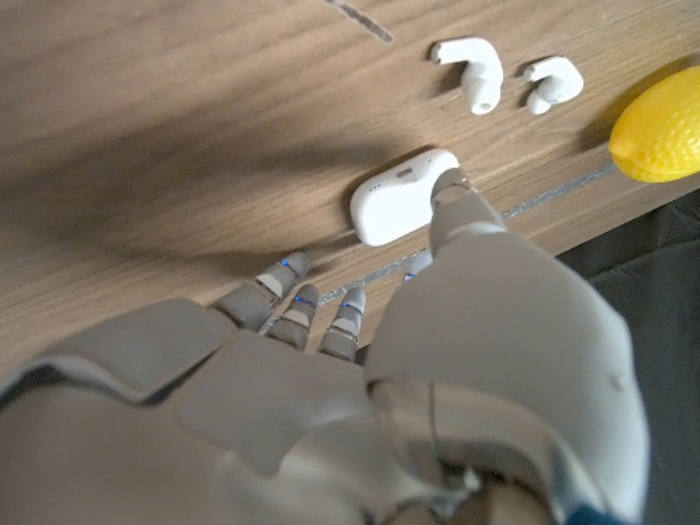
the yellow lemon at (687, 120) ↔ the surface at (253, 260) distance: 250 millimetres.
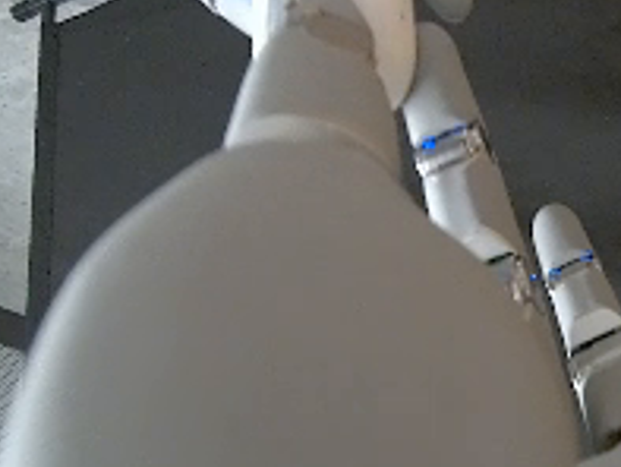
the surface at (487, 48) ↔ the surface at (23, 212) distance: 1059 millimetres.
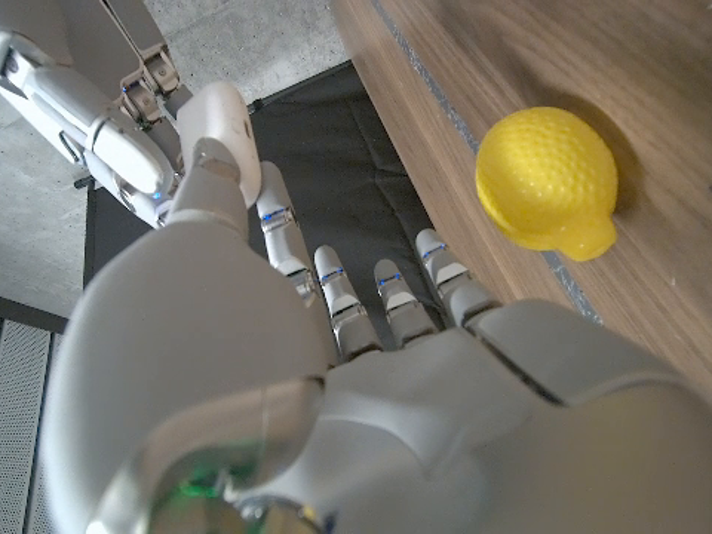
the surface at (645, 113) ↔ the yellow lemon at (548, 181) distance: 41 millimetres.
